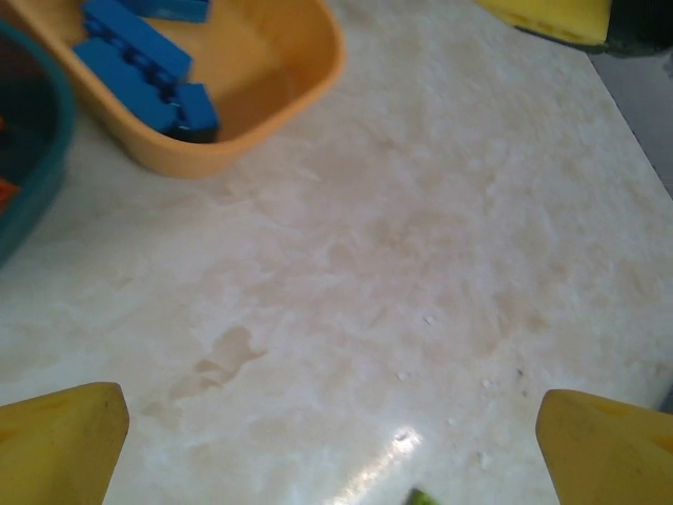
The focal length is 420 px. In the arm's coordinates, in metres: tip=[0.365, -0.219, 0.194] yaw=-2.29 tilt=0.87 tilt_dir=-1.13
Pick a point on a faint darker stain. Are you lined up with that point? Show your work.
Faint darker stain: pixel (210, 366)
Going straight down, the gripper lands at: (203, 398)
Offset right in the image: about 0.003 m
Offset up in the image: about 0.019 m
Image right, in the arm's axes = (cos(yaw), sin(yaw)) = (cos(-2.29), sin(-2.29)) = (-0.659, -0.752)
Image up, in the arm's axes = (-sin(yaw), cos(yaw)) = (0.752, -0.659)
Move = offset right * image right + offset up * image up = 0.003 * (-0.659, -0.752) + 0.019 * (0.752, -0.659) = (0.012, -0.015) m
New position = tip + move = (0.365, -0.219) + (0.012, -0.015) = (0.377, -0.234) m
Length of the move = sqrt(0.012^2 + (-0.015)^2) = 0.019 m
Lined up (within 0.02 m)? 0.019 < 0.02, so yes
